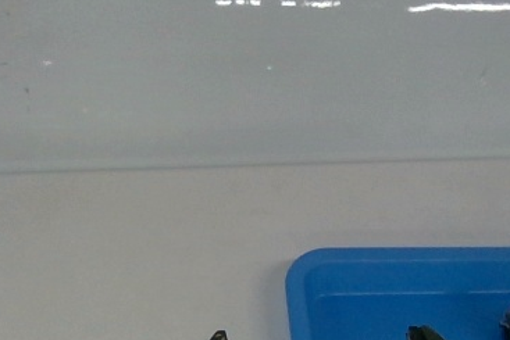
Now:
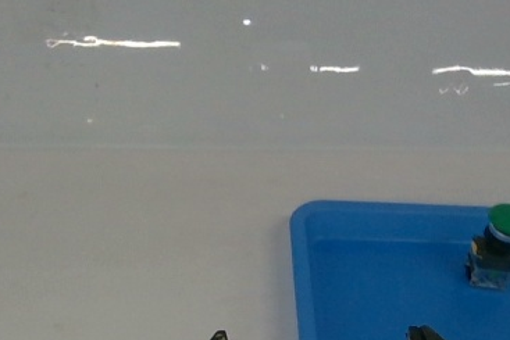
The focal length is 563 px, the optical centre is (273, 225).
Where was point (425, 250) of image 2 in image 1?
[452, 305]
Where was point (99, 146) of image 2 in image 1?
[38, 165]
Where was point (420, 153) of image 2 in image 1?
[433, 159]
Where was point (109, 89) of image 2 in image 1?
[44, 94]
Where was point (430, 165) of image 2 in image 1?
[446, 177]
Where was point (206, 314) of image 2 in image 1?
out of view
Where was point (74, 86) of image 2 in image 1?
out of view
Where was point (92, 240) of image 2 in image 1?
[31, 311]
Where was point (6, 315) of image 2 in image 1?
out of view
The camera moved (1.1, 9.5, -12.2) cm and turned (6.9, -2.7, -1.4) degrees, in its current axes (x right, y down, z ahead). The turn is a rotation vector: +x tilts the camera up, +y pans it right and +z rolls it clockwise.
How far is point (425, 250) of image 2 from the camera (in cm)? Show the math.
In image 1: (452, 305)
Lens distortion: small
Corrected for the turn = (452, 305) rotated by (-6.9, 2.7, 1.4) degrees = (484, 383)
Parallax in y = 383 - 250 = 133 px
Pixels from centre = 383 - 225 = 158 px
Depth = (focal length × move down - pixels from centre × move ahead) / parallax = (563 × 9.5 - 158 × (-12.2)) / 133 = (5348.5 - (-1927.6)) / 133 = 7276.1 / 133 = 54.7 cm
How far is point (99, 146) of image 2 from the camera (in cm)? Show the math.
In image 1: (38, 165)
Lens distortion: small
Corrected for the turn = (38, 165) rotated by (-6.9, 2.7, 1.4) degrees = (71, 228)
Parallax in y = 228 - 146 = 82 px
Pixels from centre = 228 - 225 = 3 px
Depth = (focal length × move down - pixels from centre × move ahead) / parallax = (563 × 9.5 - 3 × (-12.2)) / 82 = (5348.5 - (-36.6)) / 82 = 5385.1 / 82 = 65.7 cm
